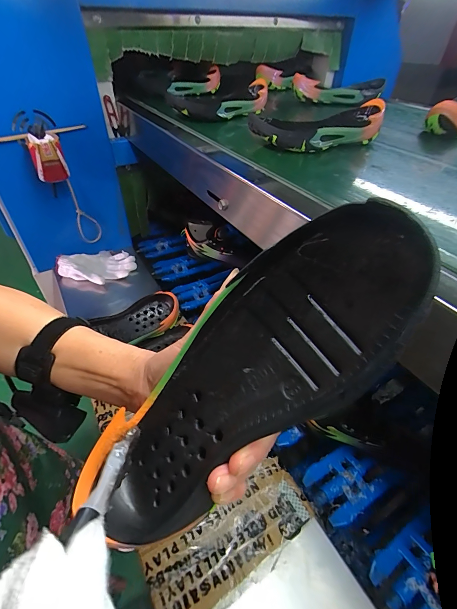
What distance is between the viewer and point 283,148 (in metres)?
0.501

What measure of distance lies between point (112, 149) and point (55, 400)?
73.5 cm

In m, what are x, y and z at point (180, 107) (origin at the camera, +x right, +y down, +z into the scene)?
(-0.099, -0.401, 0.629)

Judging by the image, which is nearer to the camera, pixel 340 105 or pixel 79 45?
pixel 79 45

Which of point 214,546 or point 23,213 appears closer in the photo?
point 214,546

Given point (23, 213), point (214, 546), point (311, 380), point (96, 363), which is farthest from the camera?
point (23, 213)

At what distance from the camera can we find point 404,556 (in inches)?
17.73

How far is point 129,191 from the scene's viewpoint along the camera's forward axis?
901 mm

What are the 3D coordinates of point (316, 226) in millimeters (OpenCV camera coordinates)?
(47, -42, 165)

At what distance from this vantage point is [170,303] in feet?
2.175

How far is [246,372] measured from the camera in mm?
190

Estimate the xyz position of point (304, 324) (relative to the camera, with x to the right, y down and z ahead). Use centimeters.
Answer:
(4.3, 1.1, 17.4)

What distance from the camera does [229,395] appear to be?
0.624 ft

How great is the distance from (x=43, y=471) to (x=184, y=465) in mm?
316

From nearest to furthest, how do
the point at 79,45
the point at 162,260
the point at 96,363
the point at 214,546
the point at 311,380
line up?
the point at 311,380, the point at 96,363, the point at 214,546, the point at 79,45, the point at 162,260

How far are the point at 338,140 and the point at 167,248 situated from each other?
0.649 meters

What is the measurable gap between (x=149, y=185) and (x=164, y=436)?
3.204 feet

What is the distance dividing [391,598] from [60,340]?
1.772ft

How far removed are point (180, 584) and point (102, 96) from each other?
96.1cm

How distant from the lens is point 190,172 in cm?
53.5

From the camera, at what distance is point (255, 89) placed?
0.707 metres

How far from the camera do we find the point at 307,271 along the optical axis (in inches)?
6.99

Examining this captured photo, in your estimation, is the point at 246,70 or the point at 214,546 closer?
the point at 214,546
